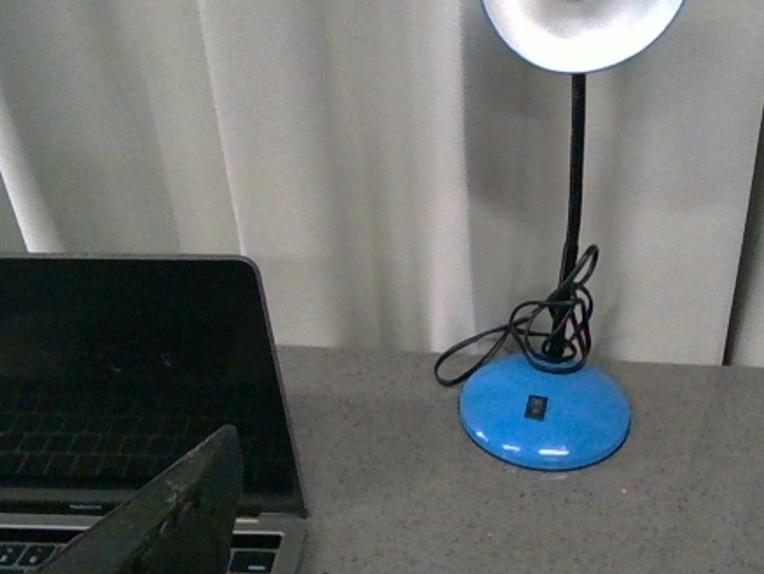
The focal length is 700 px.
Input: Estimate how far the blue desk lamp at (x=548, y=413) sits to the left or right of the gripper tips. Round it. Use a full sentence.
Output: Measured left/right from the fingertips, the blue desk lamp at (x=548, y=413) sits 6 centimeters right.
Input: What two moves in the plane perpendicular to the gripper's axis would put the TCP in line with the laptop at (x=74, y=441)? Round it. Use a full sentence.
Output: To line the gripper up with the laptop at (x=74, y=441) in its own frame, it should move 24 centimeters left and 22 centimeters down.
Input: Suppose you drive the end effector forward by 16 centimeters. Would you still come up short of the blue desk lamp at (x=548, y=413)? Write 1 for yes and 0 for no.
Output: 1
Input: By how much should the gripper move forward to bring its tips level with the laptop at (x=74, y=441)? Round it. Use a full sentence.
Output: The approach-axis offset between the TCP and the laptop at (x=74, y=441) is 24 centimeters.
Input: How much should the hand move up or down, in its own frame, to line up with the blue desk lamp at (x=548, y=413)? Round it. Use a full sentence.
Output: The up/down offset of the blue desk lamp at (x=548, y=413) from the tool axis, in the gripper's frame, is 28 centimeters down.
